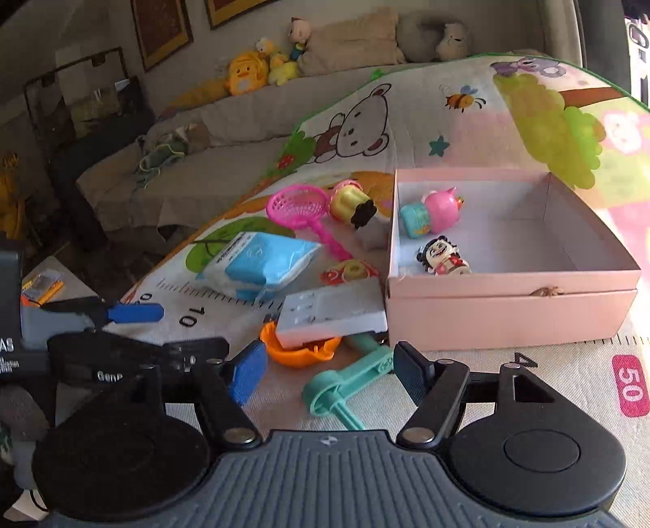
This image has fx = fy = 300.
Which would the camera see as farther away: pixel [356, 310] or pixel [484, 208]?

pixel [484, 208]

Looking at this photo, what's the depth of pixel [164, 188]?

112.4 centimeters

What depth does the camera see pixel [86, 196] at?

153.3 centimeters

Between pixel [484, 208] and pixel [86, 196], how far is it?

225.7 centimeters

